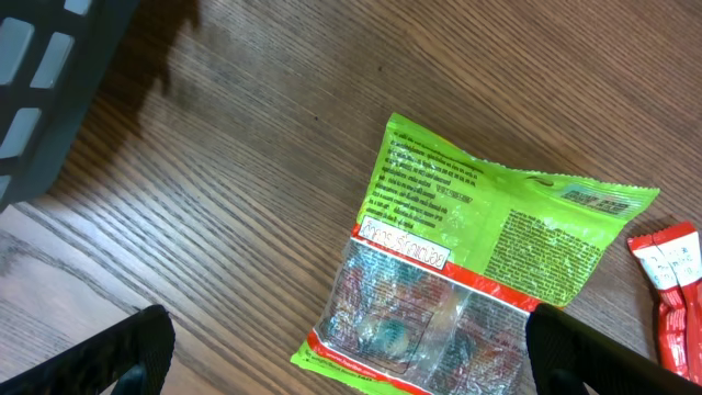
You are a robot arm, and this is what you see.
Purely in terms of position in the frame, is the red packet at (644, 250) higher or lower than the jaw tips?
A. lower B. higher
B. higher
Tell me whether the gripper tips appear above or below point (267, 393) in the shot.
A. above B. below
A. above
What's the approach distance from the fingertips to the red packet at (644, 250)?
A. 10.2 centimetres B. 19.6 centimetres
A. 10.2 centimetres
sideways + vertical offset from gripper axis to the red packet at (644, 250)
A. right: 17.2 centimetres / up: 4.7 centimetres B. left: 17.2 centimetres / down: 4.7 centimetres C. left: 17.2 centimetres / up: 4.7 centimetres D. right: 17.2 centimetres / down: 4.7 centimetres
D. right: 17.2 centimetres / down: 4.7 centimetres
